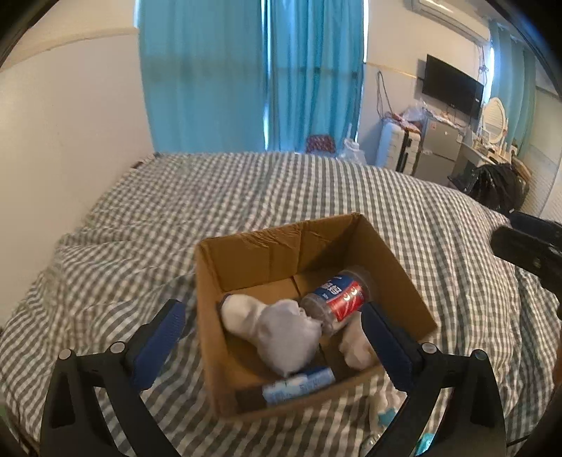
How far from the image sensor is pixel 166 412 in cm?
15.4

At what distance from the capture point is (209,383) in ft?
0.404

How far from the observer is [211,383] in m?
0.126

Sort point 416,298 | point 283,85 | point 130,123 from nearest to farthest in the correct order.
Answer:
1. point 416,298
2. point 130,123
3. point 283,85

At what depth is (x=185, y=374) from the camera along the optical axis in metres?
0.201

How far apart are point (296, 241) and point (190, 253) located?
17.0 cm

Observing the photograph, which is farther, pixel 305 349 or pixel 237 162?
pixel 237 162

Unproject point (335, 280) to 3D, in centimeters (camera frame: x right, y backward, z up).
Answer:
(7.3, -24.2, -4.7)

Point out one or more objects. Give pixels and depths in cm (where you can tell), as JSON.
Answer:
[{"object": "blue tissue pack", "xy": [299, 385], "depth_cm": 16.4}, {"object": "white lace cloth", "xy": [357, 346]}, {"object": "open cardboard box", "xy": [253, 246], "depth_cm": 24.4}, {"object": "grey checked bedspread", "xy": [281, 190], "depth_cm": 43.6}]

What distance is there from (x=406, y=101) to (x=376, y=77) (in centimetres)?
33.9

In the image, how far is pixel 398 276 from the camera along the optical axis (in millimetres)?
204

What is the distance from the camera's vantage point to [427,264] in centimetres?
31.1

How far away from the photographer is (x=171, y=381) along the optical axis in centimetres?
18.8

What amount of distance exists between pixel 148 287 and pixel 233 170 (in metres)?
0.345

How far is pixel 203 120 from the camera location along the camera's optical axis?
935 millimetres

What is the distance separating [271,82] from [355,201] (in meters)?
1.833

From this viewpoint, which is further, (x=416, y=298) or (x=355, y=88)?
(x=355, y=88)

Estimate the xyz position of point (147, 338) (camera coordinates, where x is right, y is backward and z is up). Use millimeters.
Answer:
(-50, -70, -39)
